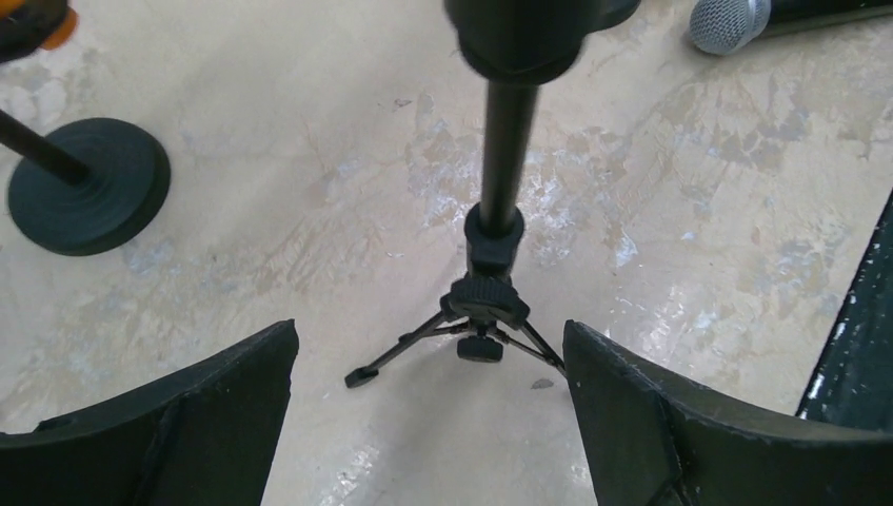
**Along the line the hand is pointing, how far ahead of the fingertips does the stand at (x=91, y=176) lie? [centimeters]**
17.9 centimeters

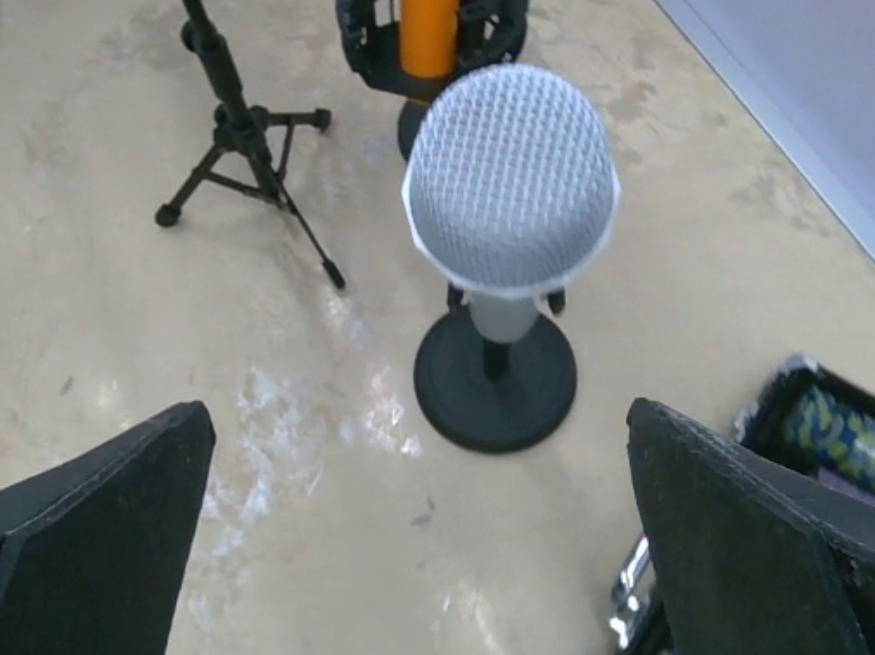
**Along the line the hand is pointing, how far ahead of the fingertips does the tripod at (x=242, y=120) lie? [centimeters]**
35.2 centimeters

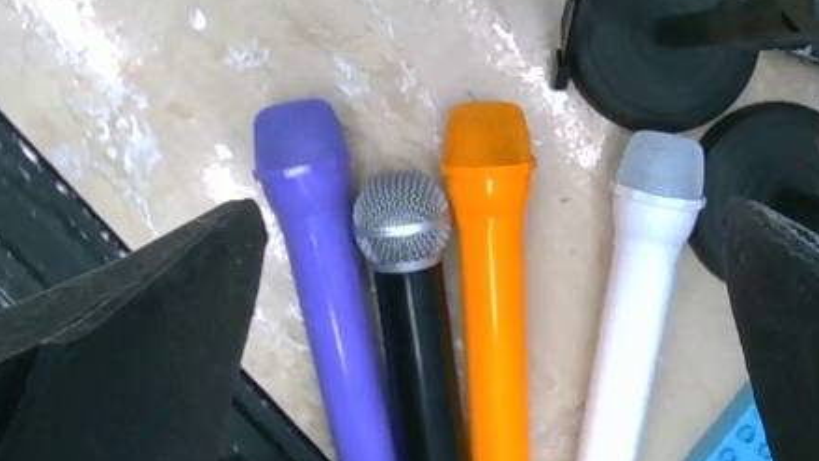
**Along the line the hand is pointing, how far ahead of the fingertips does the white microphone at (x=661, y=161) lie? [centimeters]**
18.7 centimeters

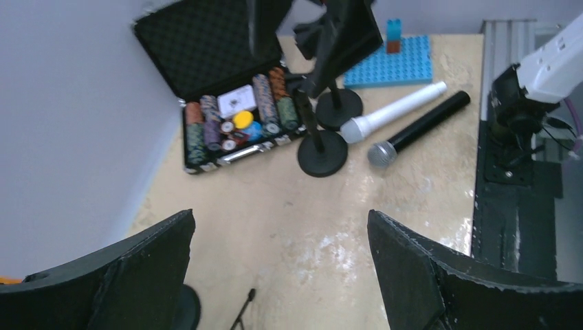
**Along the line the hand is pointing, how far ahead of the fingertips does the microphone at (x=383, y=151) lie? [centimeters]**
30.6 centimeters

